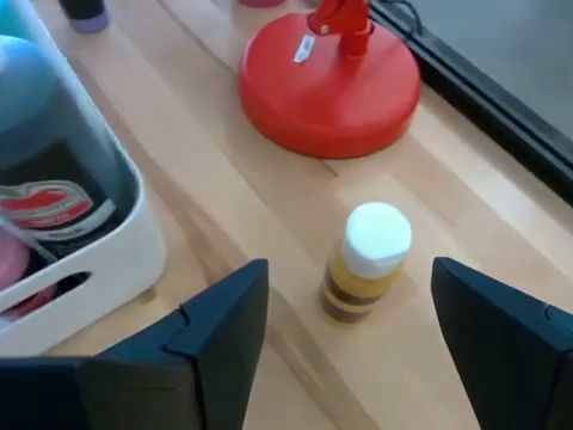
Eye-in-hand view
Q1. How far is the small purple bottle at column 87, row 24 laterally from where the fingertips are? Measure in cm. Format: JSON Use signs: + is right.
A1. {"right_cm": -21.2}

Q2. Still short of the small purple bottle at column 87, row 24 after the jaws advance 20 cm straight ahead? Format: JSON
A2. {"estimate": true}

